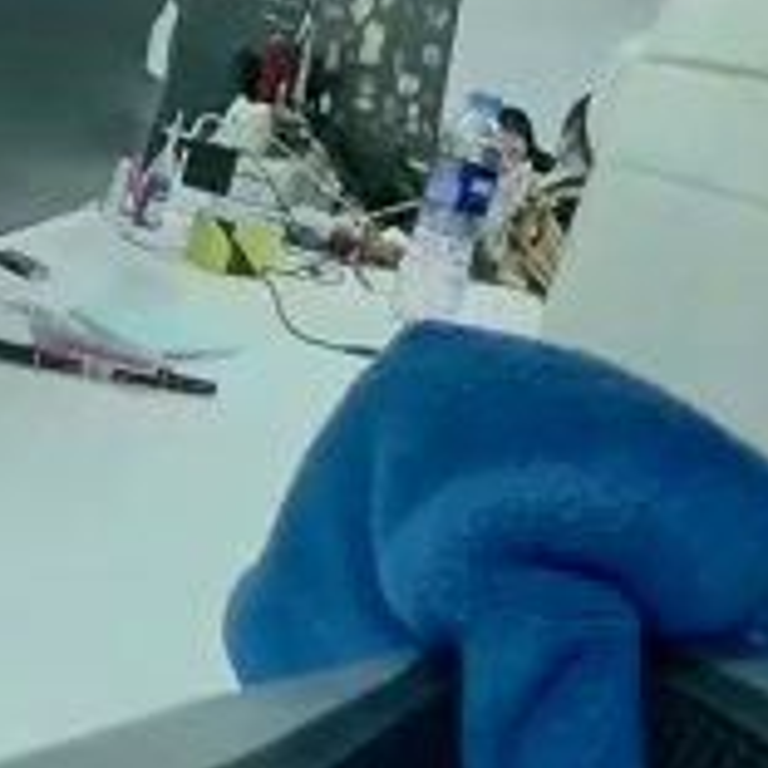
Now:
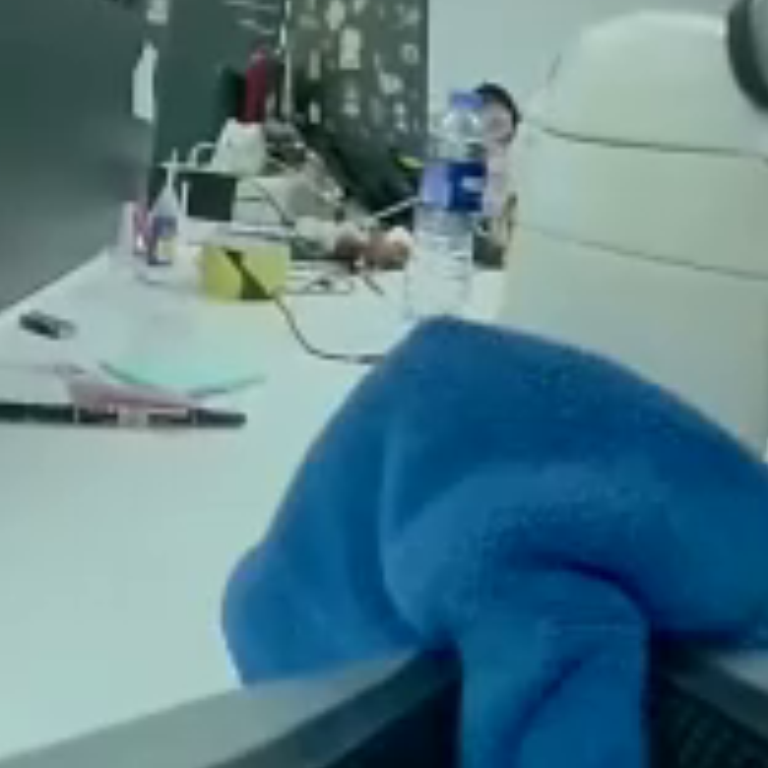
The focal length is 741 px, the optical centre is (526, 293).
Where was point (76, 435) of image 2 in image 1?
[34, 378]
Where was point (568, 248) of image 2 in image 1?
[681, 191]
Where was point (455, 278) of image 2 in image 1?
[449, 282]
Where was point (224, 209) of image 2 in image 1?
[221, 182]
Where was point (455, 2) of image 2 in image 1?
[481, 13]
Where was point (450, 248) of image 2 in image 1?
[449, 251]
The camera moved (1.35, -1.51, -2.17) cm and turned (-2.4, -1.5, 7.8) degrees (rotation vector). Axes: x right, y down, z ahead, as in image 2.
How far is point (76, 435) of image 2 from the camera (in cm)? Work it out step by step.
Same point in image 1: (34, 378)
Lens distortion: too large to triangulate
Depth by eye ≈ 35.4 cm
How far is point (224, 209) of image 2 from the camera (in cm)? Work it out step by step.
Same point in image 1: (221, 182)
Lens distortion: too large to triangulate
Depth by eye ≈ 95.8 cm
